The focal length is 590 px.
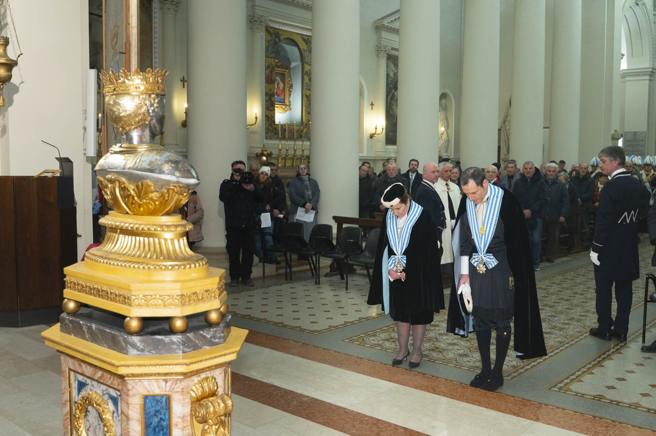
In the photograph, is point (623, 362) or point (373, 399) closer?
point (373, 399)

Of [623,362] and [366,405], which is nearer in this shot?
[366,405]

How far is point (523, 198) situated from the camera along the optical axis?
35.0 feet

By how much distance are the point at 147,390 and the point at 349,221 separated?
8254mm

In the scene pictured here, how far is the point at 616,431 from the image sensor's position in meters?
3.97

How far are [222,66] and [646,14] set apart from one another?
26346 millimetres

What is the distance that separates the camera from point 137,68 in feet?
6.03

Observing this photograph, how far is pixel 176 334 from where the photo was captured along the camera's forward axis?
66.7 inches

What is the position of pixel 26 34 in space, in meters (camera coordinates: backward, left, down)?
(-6.82, 3.49, -2.12)

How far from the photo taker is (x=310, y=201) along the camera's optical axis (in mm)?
10875

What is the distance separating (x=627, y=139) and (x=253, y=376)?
2915 cm

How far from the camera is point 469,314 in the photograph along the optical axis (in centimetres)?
485

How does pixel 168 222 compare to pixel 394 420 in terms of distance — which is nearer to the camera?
pixel 168 222

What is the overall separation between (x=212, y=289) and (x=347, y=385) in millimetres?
3310

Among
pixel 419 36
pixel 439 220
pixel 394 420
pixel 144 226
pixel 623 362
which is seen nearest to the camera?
pixel 144 226

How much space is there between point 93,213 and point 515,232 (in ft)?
22.3

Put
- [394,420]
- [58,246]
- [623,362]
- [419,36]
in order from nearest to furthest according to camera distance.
[394,420] < [623,362] < [58,246] < [419,36]

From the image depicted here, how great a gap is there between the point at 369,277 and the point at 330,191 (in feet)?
9.89

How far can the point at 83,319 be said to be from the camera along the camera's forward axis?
1824 mm

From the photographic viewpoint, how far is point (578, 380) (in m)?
5.06

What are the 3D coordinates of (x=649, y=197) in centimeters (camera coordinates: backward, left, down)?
(-1467, -798, -50)

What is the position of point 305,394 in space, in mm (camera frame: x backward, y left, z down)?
(-4590, 175, 1370)

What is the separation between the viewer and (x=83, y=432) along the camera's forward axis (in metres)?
1.88
